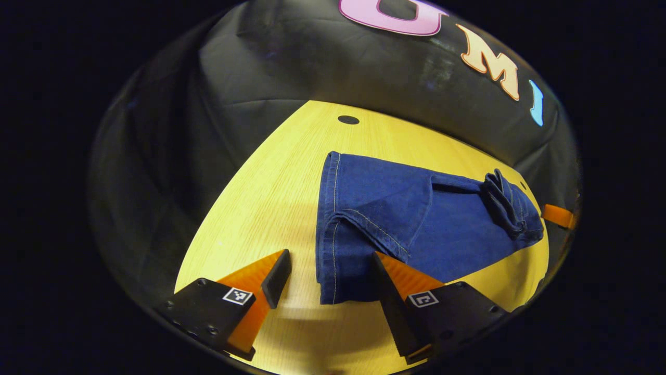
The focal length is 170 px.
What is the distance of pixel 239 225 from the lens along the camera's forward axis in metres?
0.151

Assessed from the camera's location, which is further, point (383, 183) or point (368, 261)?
point (383, 183)

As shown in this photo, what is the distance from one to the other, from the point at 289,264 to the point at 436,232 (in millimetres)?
171

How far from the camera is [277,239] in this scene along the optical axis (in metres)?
0.149

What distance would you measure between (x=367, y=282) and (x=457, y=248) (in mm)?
131

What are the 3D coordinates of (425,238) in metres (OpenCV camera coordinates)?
(0.106, 0.061, 0.163)

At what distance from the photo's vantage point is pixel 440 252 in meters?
0.151

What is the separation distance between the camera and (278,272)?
0.106 meters

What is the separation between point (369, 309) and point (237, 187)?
0.682 feet

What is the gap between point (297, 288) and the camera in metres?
0.121

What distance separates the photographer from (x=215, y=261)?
120 millimetres

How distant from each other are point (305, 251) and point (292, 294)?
49 mm

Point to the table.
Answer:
(270, 192)

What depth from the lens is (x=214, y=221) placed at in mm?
147

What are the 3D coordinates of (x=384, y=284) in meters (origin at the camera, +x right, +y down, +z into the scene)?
(0.036, 0.073, 0.094)

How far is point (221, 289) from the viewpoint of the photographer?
0.060 metres

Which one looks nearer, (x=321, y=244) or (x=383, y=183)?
(x=321, y=244)
